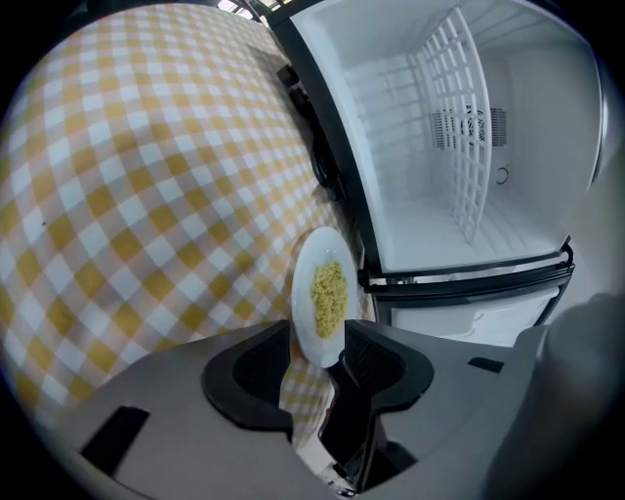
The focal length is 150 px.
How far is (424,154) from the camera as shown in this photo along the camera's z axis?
0.825 ft

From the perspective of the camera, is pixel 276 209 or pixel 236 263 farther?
pixel 276 209

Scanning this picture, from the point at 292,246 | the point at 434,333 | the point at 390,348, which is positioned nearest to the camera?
the point at 390,348

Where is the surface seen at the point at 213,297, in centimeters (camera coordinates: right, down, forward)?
(-5.3, 2.5, 6.6)

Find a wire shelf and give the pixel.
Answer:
(464, 126)

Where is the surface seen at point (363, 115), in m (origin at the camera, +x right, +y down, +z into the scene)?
(0.099, -0.271, 0.233)

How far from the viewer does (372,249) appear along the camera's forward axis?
0.740 feet

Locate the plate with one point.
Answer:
(326,298)

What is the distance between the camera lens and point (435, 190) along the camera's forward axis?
298 mm

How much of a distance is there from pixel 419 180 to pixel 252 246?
394 mm

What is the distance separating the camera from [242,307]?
8.0cm

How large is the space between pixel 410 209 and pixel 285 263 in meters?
0.362

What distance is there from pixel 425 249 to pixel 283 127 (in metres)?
0.296

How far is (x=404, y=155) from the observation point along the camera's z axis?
26.9cm

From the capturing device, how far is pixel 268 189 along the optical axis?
105 millimetres

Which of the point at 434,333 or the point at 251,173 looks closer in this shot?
the point at 251,173

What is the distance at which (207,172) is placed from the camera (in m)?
0.067

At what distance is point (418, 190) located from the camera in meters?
0.315

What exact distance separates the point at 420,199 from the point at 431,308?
271 millimetres
